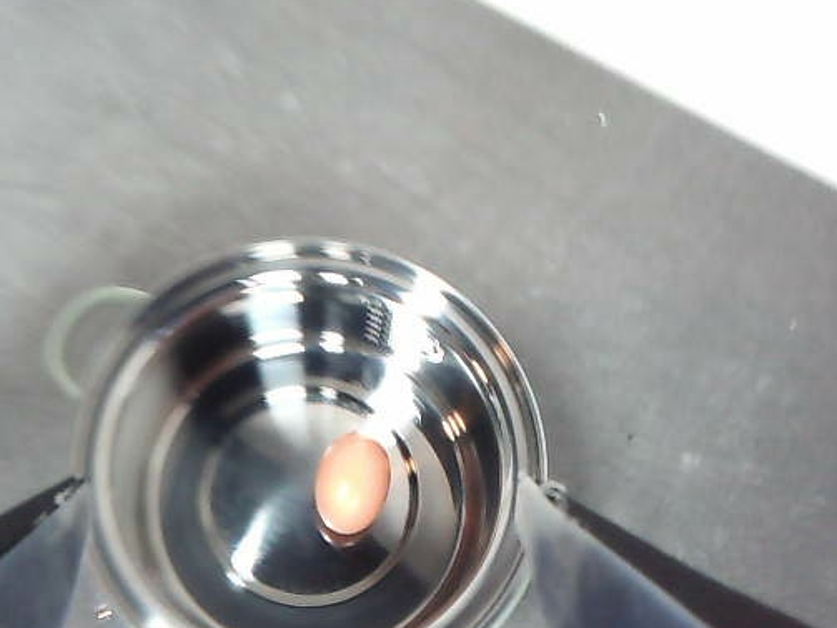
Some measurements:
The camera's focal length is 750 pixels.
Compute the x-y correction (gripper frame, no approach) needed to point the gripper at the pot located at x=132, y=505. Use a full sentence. In the gripper's own frame, pointing the fingers straight at the pot located at x=132, y=505 calls for a shift of 0.094 metres to the left and 0.139 metres down.
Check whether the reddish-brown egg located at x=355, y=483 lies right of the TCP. Yep.
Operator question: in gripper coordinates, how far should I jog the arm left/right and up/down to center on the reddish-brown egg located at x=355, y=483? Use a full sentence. Aligning the claw with the reddish-brown egg located at x=355, y=483 in the gripper's frame takes 0.020 metres to the right and 0.141 metres down.
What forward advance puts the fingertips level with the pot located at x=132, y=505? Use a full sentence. Moving straight along its axis, the tool tip reaches the level of the pot located at x=132, y=505 after 0.212 metres.
